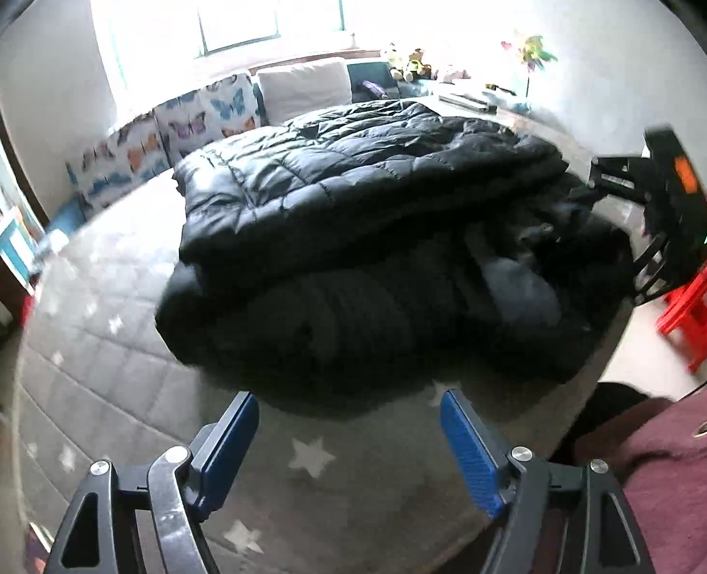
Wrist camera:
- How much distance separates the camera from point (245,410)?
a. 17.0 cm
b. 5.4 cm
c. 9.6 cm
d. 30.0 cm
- c
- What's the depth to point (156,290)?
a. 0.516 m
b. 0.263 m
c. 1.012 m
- b
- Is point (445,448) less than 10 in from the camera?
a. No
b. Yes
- b
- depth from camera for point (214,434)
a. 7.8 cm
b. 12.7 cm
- a
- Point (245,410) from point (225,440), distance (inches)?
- 0.7 in
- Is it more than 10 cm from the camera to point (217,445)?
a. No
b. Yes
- a
